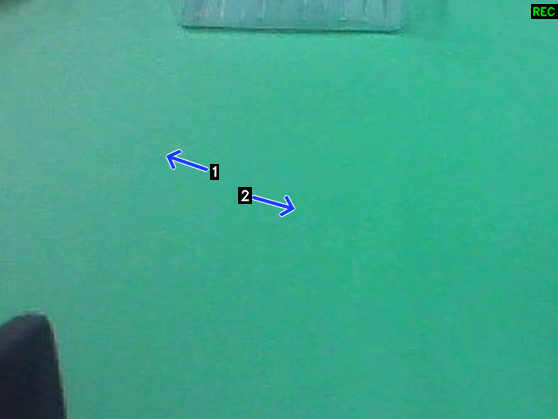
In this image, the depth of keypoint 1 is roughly 15.5in.
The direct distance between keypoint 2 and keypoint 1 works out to 2.5in.
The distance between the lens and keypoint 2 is 14.8in.
